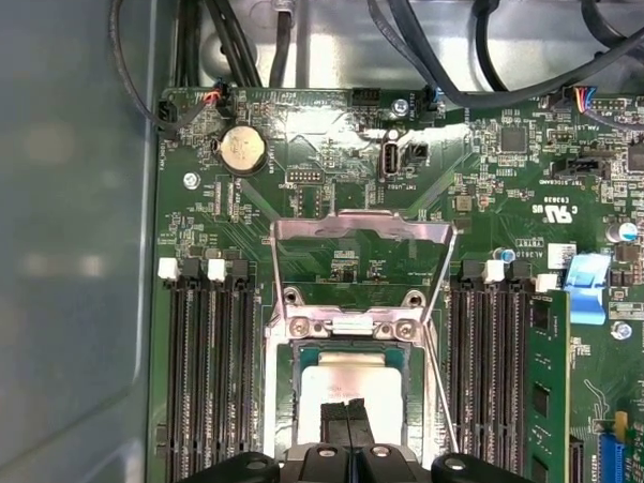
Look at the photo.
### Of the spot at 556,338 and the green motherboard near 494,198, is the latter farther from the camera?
Yep.

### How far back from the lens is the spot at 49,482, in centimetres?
12.5 cm.

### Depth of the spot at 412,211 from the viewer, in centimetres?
19.2 cm.

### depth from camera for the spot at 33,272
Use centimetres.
11.7 cm.

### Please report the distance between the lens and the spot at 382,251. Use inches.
7.5 in.

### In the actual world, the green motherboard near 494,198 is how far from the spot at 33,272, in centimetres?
17.8 cm.

